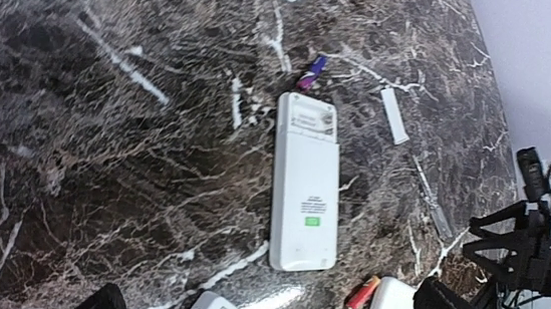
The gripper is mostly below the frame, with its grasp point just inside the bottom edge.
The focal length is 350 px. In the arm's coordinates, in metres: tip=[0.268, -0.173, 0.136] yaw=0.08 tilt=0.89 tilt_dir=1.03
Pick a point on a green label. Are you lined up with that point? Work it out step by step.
Green label: pixel (310, 221)
Where the gripper would land if lowered straight down: (150, 258)
Gap right in the image ≈ 0.114 m
Gap up in the image ≈ 0.022 m
Image right, in the arm's axes = (cos(yaw), sin(yaw)) = (cos(0.08), sin(0.08)) = (0.997, 0.080)
Image up, in the arm's axes = (-sin(yaw), cos(yaw)) = (-0.080, 0.997)
Move = gap right × image right + gap up × image up = 0.114 × (0.997, 0.080) + 0.022 × (-0.080, 0.997) = (0.112, 0.031) m
Goal = tip + move = (0.268, -0.173) + (0.112, 0.031) = (0.380, -0.142) m
Distance to move = √(0.112² + 0.031²) = 0.116 m
Lined up (within 0.02 m)? 0.116 ≥ 0.02, so no
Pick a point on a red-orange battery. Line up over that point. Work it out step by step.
Red-orange battery: pixel (359, 297)
Where the gripper would land if lowered straight down: (150, 258)
Gap right in the image ≈ 0.180 m
Gap up in the image ≈ -0.052 m
Image right, in the arm's axes = (cos(yaw), sin(yaw)) = (cos(0.08), sin(0.08)) = (0.997, 0.080)
Image up, in the arm's axes = (-sin(yaw), cos(yaw)) = (-0.080, 0.997)
Move = gap right × image right + gap up × image up = 0.180 × (0.997, 0.080) + (-0.052) × (-0.080, 0.997) = (0.184, -0.037) m
Goal = tip + move = (0.268, -0.173) + (0.184, -0.037) = (0.452, -0.210) m
Distance to move = √(0.184² + (-0.037)²) = 0.188 m
Lined up before moving (within 0.02 m)? 0.188 ≥ 0.02, so no
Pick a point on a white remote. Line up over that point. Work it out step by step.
White remote: pixel (306, 150)
Where the gripper would land if lowered straight down: (150, 258)
Gap right in the image ≈ 0.112 m
Gap up in the image ≈ 0.075 m
Image right, in the arm's axes = (cos(yaw), sin(yaw)) = (cos(0.08), sin(0.08)) = (0.997, 0.080)
Image up, in the arm's axes = (-sin(yaw), cos(yaw)) = (-0.080, 0.997)
Move = gap right × image right + gap up × image up = 0.112 × (0.997, 0.080) + 0.075 × (-0.080, 0.997) = (0.106, 0.084) m
Goal = tip + move = (0.268, -0.173) + (0.106, 0.084) = (0.374, -0.089) m
Distance to move = √(0.106² + 0.084²) = 0.135 m
Lined up before moving (within 0.02 m)? 0.135 ≥ 0.02, so no
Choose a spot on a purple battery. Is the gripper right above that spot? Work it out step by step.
Purple battery: pixel (304, 83)
Where the gripper would land if lowered straight down: (150, 258)
Gap right in the image ≈ 0.121 m
Gap up in the image ≈ 0.135 m
Image right, in the arm's axes = (cos(yaw), sin(yaw)) = (cos(0.08), sin(0.08)) = (0.997, 0.080)
Image up, in the arm's axes = (-sin(yaw), cos(yaw)) = (-0.080, 0.997)
Move = gap right × image right + gap up × image up = 0.121 × (0.997, 0.080) + 0.135 × (-0.080, 0.997) = (0.110, 0.144) m
Goal = tip + move = (0.268, -0.173) + (0.110, 0.144) = (0.378, -0.029) m
Distance to move = √(0.110² + 0.144²) = 0.181 m
Lined up (within 0.02 m)? 0.181 ≥ 0.02, so no
